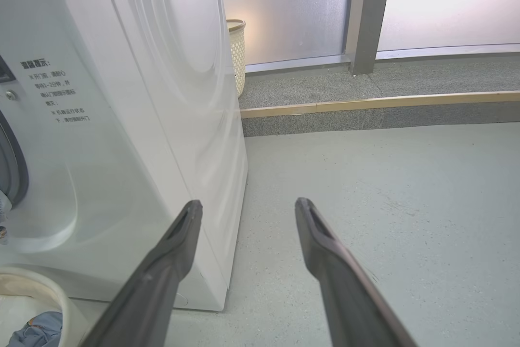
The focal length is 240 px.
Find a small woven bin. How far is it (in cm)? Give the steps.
Position in the image: (235, 23)
Opposite edges: (235, 19), (244, 80)
Span in pixels = √((244 − 235)² + (80 − 19)²) = 62 px
Real span ≈ 20.7 cm
Depth = focal length × real span ÷ span in pixels = 240 × 20.7 ÷ 62 = 80.1 cm
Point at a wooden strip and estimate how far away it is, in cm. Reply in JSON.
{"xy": [301, 109], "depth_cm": 85.6}
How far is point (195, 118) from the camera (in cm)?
32.8
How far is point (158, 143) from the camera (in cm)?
23.2
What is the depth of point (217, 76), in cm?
44.2
